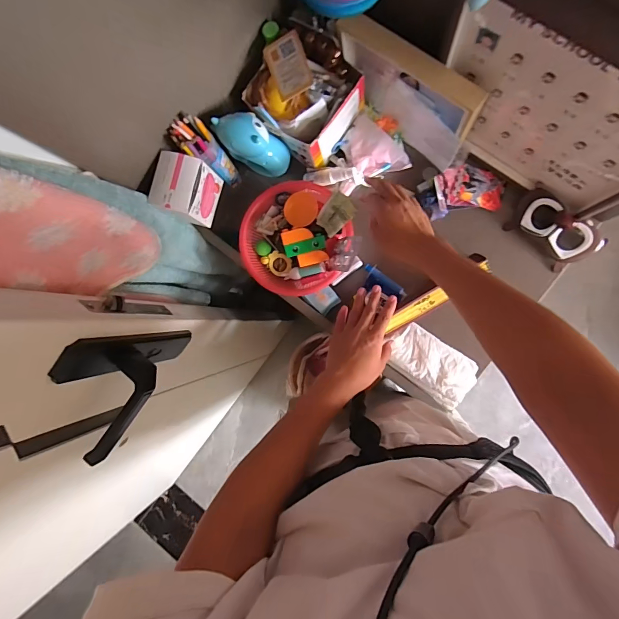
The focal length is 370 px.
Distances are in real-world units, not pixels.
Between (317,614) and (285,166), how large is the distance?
0.57 m

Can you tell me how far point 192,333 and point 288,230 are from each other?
0.22 metres

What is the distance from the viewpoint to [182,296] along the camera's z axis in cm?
66.2

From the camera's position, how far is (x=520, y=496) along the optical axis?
28.0cm

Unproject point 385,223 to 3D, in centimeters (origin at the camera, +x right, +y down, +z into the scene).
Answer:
(10.2, -11.5, 49.8)

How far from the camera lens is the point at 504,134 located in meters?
0.53

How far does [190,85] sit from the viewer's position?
499mm

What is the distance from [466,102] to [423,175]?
150mm

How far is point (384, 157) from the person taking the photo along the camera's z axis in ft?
1.97

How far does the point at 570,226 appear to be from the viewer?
21.59 inches

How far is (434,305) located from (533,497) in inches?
13.39

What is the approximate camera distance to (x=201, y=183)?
0.52 m

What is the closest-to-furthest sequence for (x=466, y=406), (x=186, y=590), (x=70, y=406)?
(x=186, y=590) → (x=70, y=406) → (x=466, y=406)

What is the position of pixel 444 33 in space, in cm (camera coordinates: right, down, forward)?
(15.9, -32.3, 43.6)

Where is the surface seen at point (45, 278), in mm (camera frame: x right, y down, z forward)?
(-281, -33, 396)

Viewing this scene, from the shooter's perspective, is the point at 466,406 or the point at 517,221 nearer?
the point at 517,221

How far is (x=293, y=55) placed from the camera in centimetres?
51.4

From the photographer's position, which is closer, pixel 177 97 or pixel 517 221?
pixel 177 97

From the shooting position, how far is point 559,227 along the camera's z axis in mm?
555

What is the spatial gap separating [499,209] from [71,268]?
61.3cm

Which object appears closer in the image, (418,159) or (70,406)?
(70,406)

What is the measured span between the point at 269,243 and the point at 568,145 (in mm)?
425

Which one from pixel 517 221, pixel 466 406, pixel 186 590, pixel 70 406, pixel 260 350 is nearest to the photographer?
pixel 186 590
